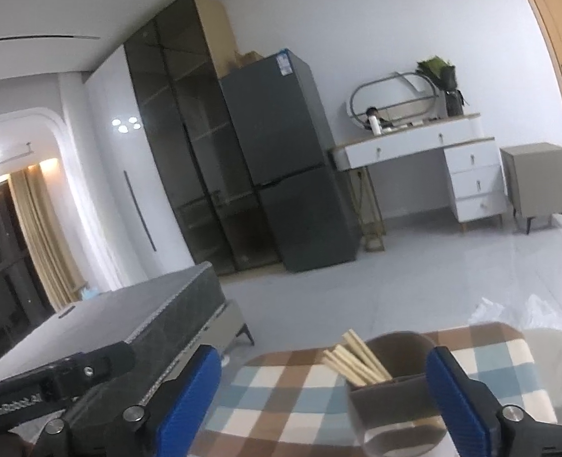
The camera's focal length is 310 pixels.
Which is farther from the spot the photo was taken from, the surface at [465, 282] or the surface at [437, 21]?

surface at [437, 21]

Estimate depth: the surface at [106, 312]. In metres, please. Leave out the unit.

1.26

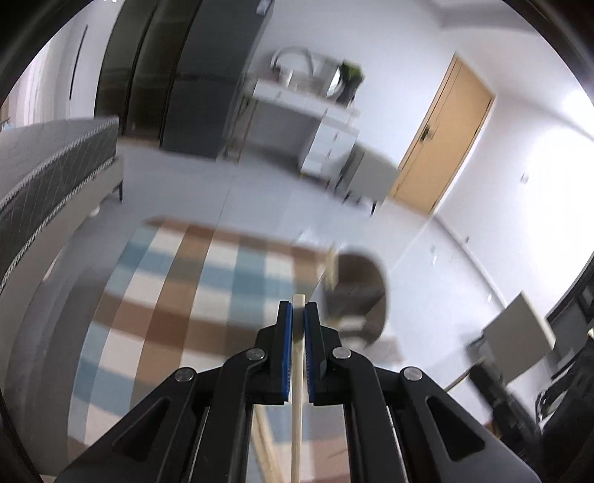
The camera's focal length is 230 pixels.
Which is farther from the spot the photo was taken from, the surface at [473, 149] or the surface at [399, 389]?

surface at [473, 149]

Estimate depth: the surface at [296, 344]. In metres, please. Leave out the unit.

0.12

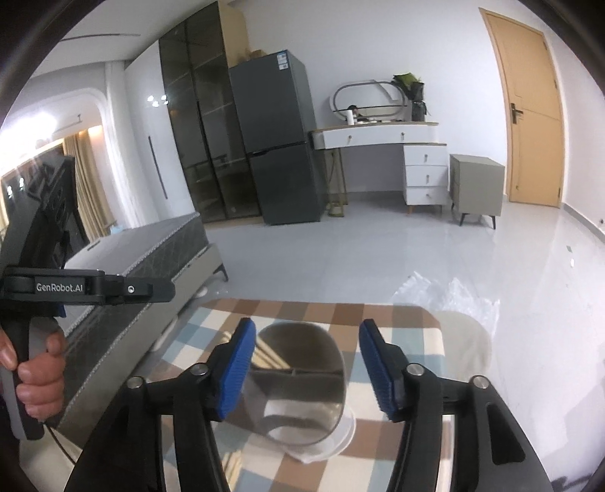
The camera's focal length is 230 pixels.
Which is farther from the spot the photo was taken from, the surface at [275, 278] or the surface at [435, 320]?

surface at [275, 278]

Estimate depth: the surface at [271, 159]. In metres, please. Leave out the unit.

1.60

